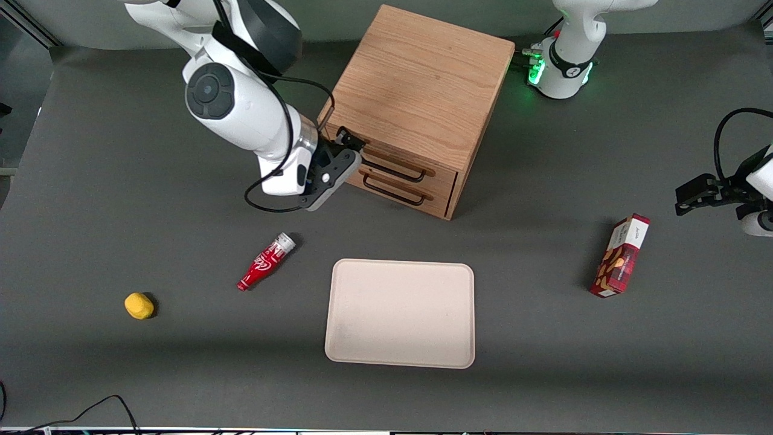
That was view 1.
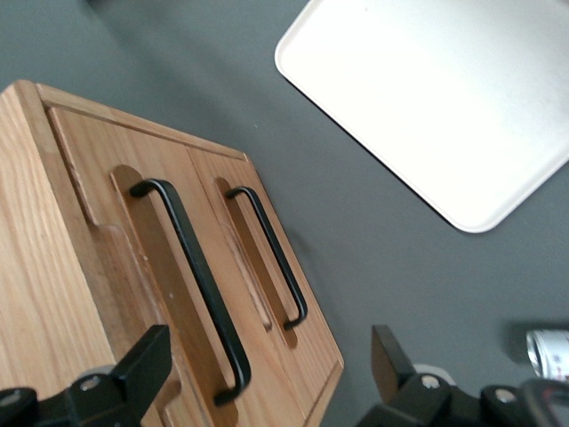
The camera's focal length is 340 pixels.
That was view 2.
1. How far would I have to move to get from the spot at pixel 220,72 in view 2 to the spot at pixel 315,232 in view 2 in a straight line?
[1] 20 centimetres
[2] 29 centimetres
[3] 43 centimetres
[2] 29 centimetres
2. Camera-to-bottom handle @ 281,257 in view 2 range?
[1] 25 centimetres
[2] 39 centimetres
[2] 39 centimetres
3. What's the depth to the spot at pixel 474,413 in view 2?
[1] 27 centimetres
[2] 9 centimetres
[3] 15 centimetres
[2] 9 centimetres
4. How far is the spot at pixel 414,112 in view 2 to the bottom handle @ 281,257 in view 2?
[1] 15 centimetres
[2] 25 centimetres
[2] 25 centimetres
